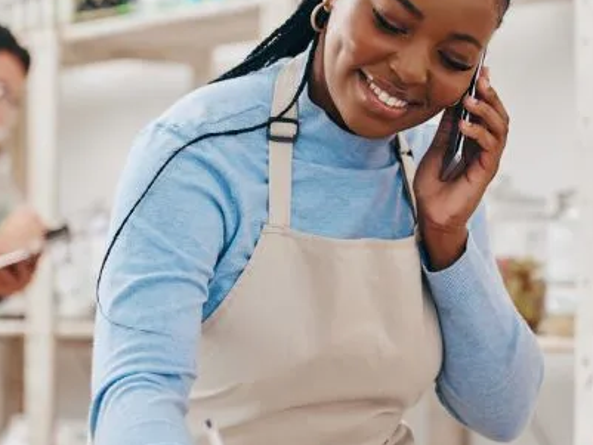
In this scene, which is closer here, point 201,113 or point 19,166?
point 201,113

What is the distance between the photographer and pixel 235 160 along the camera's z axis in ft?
5.24

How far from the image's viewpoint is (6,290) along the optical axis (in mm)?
3581

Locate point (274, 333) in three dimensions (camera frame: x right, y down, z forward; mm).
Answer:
(-20, 102, 1594)

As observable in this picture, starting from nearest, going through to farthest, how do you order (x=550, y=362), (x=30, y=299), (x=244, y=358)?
(x=244, y=358) < (x=550, y=362) < (x=30, y=299)

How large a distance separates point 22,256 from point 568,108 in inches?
45.3

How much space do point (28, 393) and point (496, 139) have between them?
2.48 m

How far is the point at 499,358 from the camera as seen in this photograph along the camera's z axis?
167cm

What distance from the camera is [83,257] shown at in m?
3.94

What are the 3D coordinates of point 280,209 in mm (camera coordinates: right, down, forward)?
(-15, -12, 1614)

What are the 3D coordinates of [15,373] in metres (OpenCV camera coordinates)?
(-0.73, 0.39, 4.49)

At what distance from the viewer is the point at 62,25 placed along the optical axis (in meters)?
3.95

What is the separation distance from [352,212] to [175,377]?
0.31m

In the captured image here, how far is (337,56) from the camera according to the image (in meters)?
1.59

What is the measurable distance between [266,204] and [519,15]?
1.87m

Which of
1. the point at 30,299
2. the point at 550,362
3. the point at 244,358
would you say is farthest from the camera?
the point at 30,299

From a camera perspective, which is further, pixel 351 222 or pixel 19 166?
pixel 19 166

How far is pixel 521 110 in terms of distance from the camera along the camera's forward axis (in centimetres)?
338

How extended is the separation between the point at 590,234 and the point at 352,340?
3.91 ft

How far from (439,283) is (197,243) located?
0.25 metres

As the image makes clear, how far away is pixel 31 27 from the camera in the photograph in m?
4.02

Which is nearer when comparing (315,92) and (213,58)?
(315,92)

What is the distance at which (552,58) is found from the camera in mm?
3317
